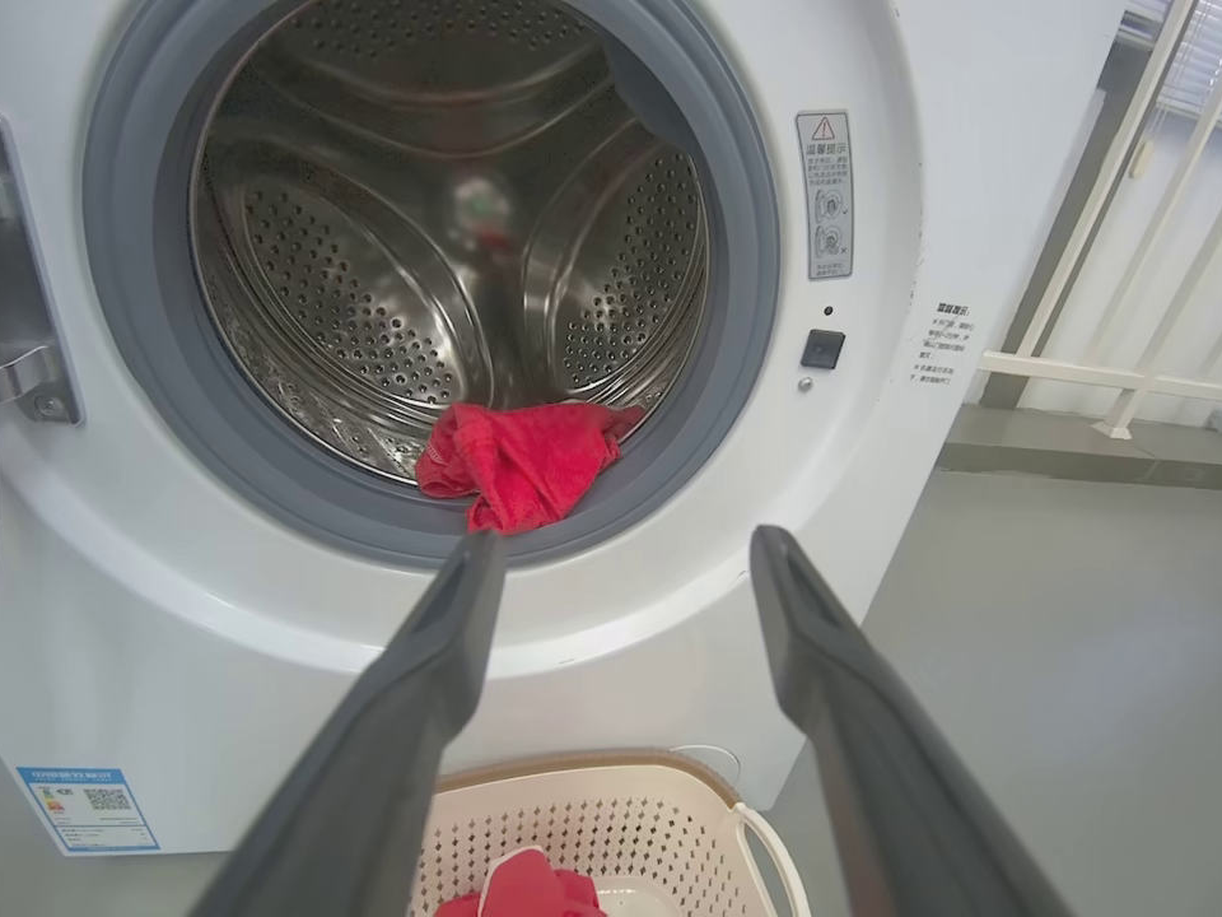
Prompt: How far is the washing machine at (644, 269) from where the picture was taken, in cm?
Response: about 68.4 cm

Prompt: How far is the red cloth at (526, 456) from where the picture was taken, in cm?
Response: about 39.1 cm

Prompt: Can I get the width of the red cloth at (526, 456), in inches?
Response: about 3.1 in

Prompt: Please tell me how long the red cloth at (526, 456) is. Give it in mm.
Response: about 118 mm

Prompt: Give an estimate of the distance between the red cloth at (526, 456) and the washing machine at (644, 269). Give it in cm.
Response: about 37.5 cm

